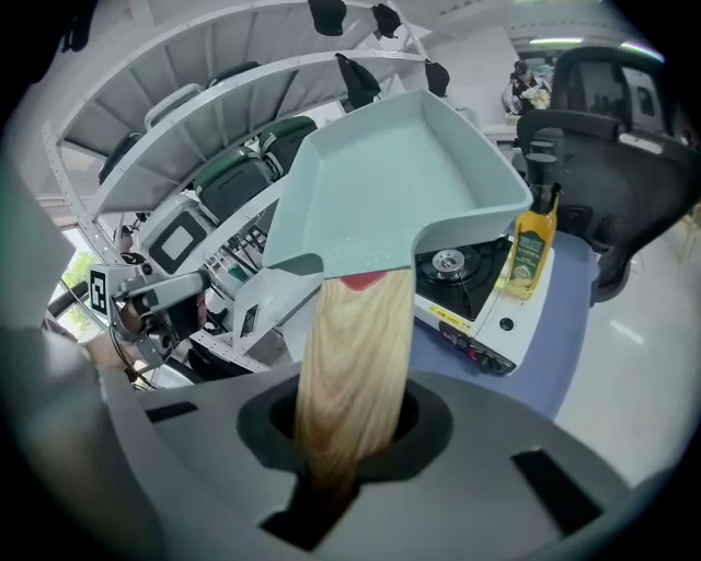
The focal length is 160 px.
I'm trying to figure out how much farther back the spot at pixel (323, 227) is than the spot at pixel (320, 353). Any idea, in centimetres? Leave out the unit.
7.8

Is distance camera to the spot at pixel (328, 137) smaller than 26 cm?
yes

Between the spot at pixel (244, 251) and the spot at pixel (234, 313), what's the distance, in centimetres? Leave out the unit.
180.9

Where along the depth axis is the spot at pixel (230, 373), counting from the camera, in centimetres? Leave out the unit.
80.0

